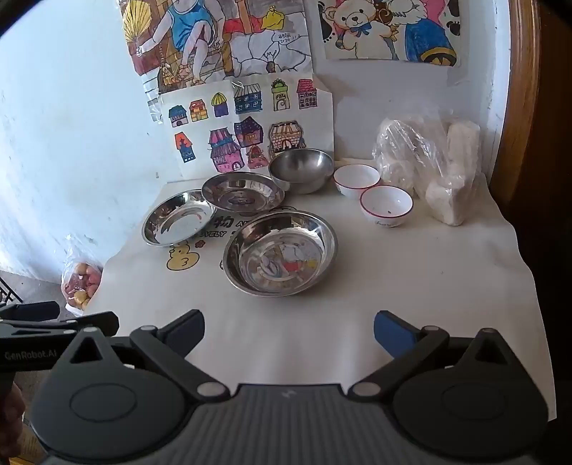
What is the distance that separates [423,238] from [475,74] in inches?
14.37

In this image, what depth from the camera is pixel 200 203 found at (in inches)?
21.40

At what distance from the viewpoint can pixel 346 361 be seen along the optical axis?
0.911 ft

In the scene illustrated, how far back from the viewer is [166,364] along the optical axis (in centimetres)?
6.3

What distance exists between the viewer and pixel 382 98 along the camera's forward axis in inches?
17.00

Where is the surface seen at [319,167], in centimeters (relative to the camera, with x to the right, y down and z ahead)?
(6.2, -15.9, 50.8)

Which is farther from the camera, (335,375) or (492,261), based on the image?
(492,261)

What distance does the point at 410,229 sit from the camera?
40.3 cm

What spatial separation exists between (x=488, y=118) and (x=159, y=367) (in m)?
0.644

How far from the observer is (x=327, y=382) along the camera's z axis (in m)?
0.265

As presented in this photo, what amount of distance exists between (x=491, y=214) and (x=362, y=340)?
0.357m

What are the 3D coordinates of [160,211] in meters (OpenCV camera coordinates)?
(-0.284, -0.079, 0.532)

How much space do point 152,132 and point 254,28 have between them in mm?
351

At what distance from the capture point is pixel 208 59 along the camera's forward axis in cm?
41.2

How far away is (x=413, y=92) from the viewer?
1.334ft

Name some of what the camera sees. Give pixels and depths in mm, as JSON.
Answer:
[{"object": "back plate", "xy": [243, 191], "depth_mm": 533}, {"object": "deep steel bowl", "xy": [301, 170], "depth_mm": 517}]

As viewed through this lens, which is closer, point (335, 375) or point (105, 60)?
point (335, 375)

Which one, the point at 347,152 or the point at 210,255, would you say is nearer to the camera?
the point at 210,255
